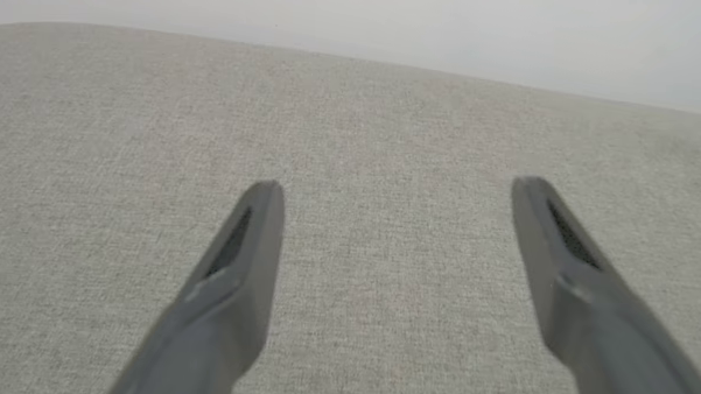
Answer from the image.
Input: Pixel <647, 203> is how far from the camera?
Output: Estimated at 0.342 metres.
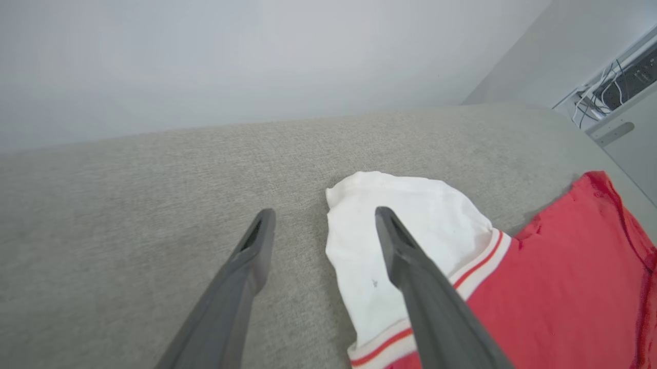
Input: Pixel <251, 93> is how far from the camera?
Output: Estimated at 0.352 metres.
